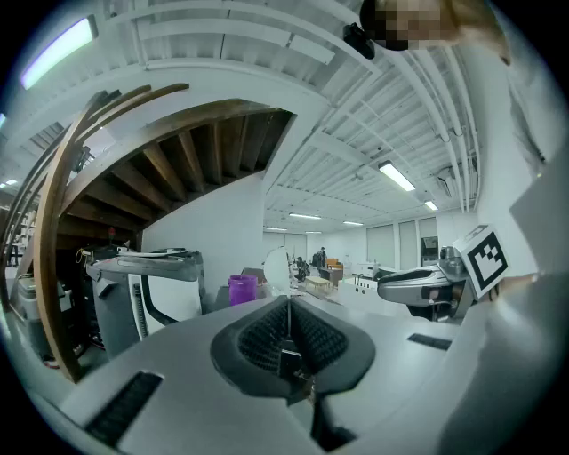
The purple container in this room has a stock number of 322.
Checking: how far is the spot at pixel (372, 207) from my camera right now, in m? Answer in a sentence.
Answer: The camera sees the spot at pixel (372, 207) at a depth of 3.77 m.
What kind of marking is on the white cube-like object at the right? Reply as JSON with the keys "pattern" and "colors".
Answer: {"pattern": "square, blocky fiducial-style marker", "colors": ["black", "white"]}
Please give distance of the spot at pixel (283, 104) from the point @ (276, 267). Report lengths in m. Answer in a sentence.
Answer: The point @ (276, 267) lies at a distance from the spot at pixel (283, 104) of about 1.35 m.
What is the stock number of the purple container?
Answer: It's 322.
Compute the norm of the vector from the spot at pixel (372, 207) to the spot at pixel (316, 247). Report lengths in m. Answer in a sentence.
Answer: The Euclidean distance from the spot at pixel (372, 207) to the spot at pixel (316, 247) measures 3.12 m.
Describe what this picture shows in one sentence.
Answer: A wide fisheye view of a white-walled indoor workspace, with the underside of a wooden staircase on the left, grey and white equipment around the room, a dark gripper-like part at the bottom, and a person partly visible at the upper right.
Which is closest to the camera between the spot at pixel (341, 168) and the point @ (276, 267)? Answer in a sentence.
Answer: Of the point @ (276, 267) and the spot at pixel (341, 168), the one nearer the lens is the point @ (276, 267).
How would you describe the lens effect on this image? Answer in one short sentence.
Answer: It has strong fisheye distortion, with dark, rounded corners.
